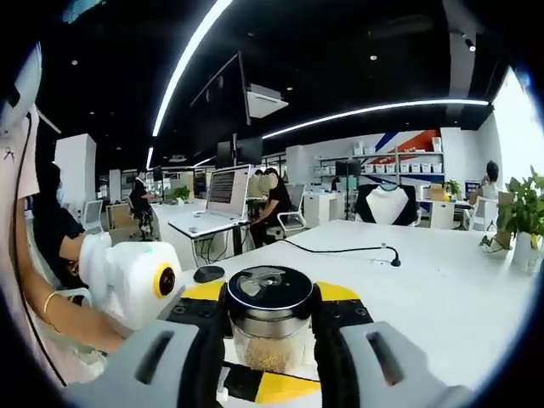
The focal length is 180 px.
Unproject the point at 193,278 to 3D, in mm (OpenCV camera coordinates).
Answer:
(-231, 228, 475)

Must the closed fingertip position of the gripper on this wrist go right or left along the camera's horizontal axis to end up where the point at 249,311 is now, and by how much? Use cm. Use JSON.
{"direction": "left", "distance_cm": 2.2}

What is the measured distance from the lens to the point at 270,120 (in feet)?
14.580

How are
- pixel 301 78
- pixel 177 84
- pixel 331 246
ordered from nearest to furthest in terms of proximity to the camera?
1. pixel 331 246
2. pixel 177 84
3. pixel 301 78

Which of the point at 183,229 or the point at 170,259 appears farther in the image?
the point at 183,229

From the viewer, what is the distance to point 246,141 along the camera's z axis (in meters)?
2.081

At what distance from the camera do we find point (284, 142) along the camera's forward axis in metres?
5.840

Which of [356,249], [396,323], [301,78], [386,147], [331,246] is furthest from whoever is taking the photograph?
[386,147]

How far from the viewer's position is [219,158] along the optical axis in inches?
83.38

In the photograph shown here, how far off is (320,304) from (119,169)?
6.969 meters

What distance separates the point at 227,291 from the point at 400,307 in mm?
403

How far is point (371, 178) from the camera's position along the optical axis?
4544 millimetres

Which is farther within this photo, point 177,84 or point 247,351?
point 177,84

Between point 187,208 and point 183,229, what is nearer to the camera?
point 183,229

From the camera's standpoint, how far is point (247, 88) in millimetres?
2462

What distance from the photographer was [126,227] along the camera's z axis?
13.017ft

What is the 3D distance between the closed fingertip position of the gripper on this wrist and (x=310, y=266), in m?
0.468

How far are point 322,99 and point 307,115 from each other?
805mm

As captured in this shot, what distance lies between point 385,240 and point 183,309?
2.871ft

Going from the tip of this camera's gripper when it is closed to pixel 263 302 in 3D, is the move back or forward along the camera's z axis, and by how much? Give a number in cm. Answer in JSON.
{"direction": "back", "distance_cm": 4.1}

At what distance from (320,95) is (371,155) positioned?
240.6cm

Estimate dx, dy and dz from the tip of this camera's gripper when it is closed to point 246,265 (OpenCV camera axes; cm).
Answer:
(-8.9, 15.9, 46.0)

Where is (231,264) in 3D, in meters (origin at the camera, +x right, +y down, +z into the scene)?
(-0.133, 0.215, 0.593)

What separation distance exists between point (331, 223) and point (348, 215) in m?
3.312

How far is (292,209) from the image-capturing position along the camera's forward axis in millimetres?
2290

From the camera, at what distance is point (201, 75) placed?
2.149 metres

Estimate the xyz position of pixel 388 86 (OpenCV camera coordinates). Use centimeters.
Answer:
(226.4, -224.0, 230.9)
